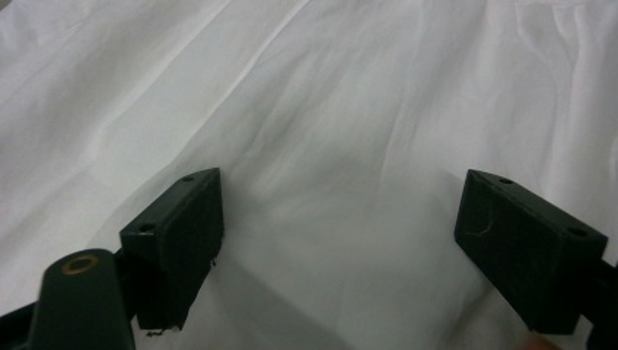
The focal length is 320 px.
camera depth of the spot at pixel (24,247):
12.9 cm
depth of the spot at pixel (292,73):
15.1 cm
depth to the spot at pixel (452,91):
15.5 cm
range offset the spot at pixel (306,140) behind the spot at pixel (523,309):
5.7 cm
